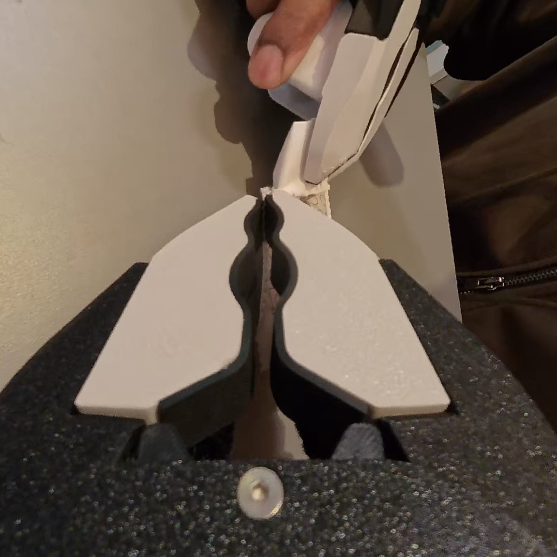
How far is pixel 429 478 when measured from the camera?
0.056m

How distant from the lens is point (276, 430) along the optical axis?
16.0 centimetres

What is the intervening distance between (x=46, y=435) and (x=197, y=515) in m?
0.028

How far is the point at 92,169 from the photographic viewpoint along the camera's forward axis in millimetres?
130

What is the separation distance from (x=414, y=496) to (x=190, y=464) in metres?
0.029

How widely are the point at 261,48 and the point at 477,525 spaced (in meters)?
0.148

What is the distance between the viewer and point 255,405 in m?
0.156

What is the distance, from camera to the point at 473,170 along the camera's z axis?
1.043ft

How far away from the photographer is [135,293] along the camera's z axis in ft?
0.284

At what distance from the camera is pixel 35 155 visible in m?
0.119

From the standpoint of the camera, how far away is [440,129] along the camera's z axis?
1.151 ft

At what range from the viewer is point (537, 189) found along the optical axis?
0.924ft

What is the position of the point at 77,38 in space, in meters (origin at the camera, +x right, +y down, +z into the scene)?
(-0.076, -0.091, 0.133)

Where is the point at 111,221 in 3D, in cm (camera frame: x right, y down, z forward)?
(-5.8, -2.1, 13.1)

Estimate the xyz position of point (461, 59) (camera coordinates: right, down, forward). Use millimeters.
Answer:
(179, -219, 366)
